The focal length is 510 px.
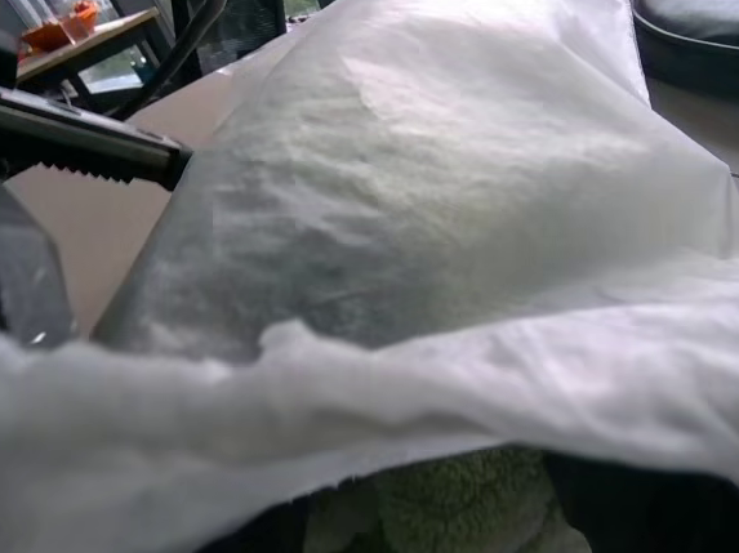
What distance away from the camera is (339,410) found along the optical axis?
2.43 inches

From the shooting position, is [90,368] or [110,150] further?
[110,150]

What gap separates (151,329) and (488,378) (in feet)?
0.17

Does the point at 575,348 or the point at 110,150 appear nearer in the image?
the point at 575,348

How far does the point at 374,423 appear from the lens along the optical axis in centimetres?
6.3

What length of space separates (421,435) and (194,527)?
0.096 ft

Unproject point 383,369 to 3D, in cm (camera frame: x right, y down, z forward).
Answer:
(0.2, 1.2, 6.5)

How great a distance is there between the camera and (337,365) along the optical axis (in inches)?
2.51

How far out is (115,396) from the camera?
0.06 meters

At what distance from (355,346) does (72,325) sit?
0.04 meters

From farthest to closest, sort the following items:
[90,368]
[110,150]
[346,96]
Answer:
[110,150] → [346,96] → [90,368]

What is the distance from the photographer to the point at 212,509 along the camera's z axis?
0.201ft

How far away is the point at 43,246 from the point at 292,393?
44 millimetres

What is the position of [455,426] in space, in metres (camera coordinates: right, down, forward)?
(0.011, 0.019, 0.065)

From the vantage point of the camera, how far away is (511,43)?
92mm

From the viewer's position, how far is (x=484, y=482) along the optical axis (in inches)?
3.15

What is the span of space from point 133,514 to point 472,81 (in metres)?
0.08

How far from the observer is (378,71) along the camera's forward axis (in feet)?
0.27

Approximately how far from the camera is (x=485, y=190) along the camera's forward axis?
73mm

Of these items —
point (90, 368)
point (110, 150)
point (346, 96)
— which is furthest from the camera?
point (110, 150)

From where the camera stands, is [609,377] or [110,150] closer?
[609,377]

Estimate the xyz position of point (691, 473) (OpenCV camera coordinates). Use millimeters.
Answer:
(41, 25, 64)

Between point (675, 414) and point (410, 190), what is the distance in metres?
0.04
